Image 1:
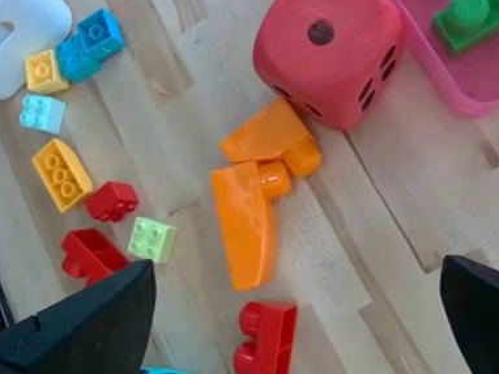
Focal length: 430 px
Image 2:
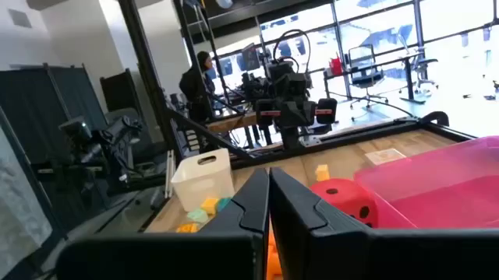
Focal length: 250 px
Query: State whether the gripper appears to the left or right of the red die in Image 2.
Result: left
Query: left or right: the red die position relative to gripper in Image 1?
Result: right
